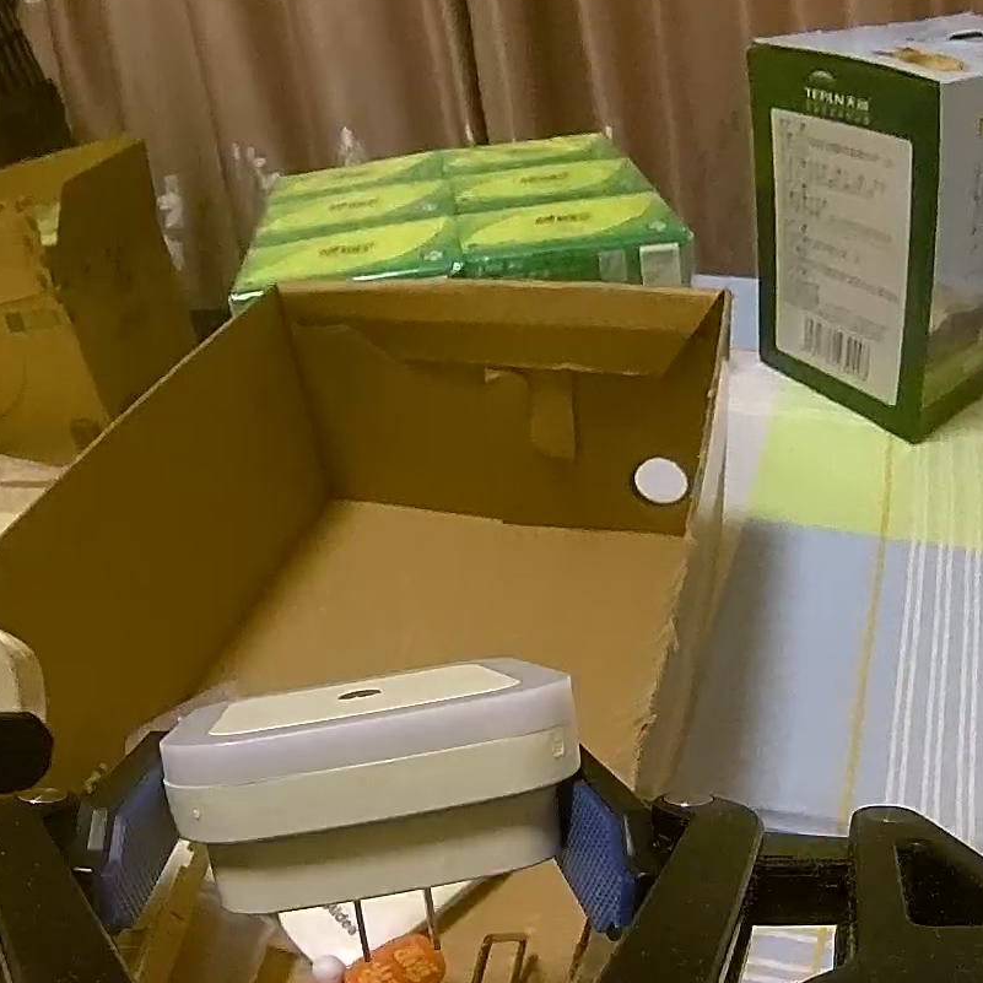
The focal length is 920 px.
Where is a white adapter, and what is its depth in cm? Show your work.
Location: (403, 781)
Endpoints: (175, 820), (578, 753)
Size in the image = sqrt((578 - 175)^2 + (820 - 753)^2) = 409 px
Physical size ≈ 5.3 cm
Depth = focal length * physical size / size in the image = 920 * 5.3 / 409 = 11.9 cm
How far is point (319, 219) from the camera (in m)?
0.584
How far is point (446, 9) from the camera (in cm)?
129.7
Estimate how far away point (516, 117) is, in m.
1.324
